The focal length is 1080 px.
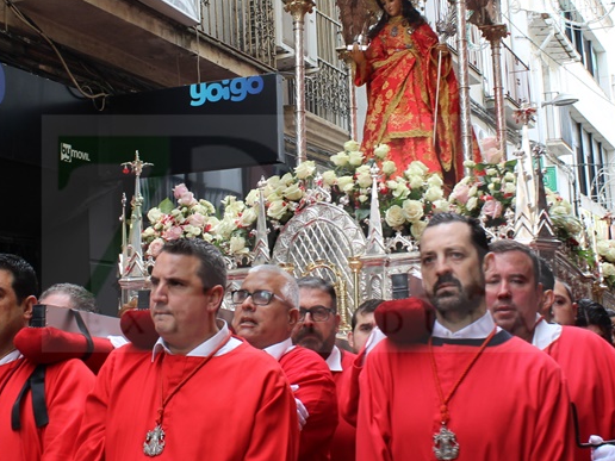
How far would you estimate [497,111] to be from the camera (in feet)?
29.4

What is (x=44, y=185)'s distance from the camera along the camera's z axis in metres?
9.99

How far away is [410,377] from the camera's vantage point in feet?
10.7

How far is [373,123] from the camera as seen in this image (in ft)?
28.2

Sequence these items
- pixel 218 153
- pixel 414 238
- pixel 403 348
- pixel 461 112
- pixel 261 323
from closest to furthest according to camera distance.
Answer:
pixel 403 348 < pixel 261 323 < pixel 414 238 < pixel 461 112 < pixel 218 153

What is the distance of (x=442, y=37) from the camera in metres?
9.12

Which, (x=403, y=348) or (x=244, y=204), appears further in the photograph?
(x=244, y=204)

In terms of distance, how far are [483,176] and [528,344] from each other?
148 inches

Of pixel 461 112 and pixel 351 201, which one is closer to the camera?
pixel 351 201

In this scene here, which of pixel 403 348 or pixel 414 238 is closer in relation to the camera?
pixel 403 348

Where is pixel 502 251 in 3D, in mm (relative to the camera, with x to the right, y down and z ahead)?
(700, 77, 3868)

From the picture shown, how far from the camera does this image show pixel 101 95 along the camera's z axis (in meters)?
10.4

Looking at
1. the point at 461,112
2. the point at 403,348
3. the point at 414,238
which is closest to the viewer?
the point at 403,348

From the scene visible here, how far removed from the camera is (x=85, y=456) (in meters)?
3.54

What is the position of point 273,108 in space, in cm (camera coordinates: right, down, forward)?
(-31, -110, 975)

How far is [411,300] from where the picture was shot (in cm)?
324

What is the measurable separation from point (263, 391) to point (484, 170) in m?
4.00

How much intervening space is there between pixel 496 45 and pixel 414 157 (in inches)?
66.9

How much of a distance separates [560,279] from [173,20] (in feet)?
17.5

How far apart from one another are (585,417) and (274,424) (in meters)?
1.07

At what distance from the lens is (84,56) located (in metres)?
10.3

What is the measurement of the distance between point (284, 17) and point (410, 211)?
23.4 feet

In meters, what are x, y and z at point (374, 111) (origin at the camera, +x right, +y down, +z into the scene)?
(0.54, -0.96, 8.66)
